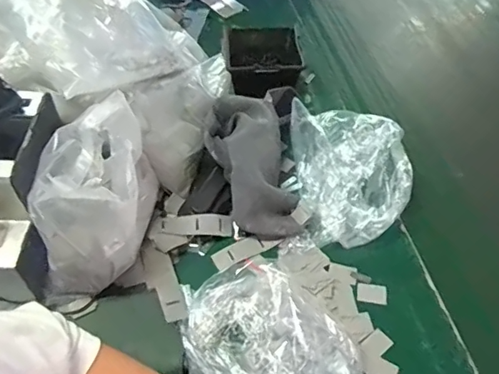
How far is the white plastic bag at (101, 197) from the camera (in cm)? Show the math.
Edges: (97, 103), (95, 295)
Actual span ~ 20.4 cm
Span in pixels = sqrt((97 - 95)**2 + (295 - 103)**2) = 192 px
Focal length ~ 480 px
Distance from the camera = focal length * actual span / span in pixels = 480 * 20.4 / 192 = 51.0 cm
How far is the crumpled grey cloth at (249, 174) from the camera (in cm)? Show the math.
Edges: (232, 94), (269, 240)
Actual span ~ 18.5 cm
Span in pixels = sqrt((269 - 232)**2 + (240 - 94)**2) = 151 px
Distance from the camera = focal length * actual span / span in pixels = 480 * 18.5 / 151 = 58.8 cm
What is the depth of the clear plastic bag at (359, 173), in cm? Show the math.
Edges: (349, 110), (349, 248)
Actual span ~ 17.3 cm
Span in pixels = 248 - 110 = 138 px
Distance from the camera = focal length * actual span / span in pixels = 480 * 17.3 / 138 = 60.2 cm
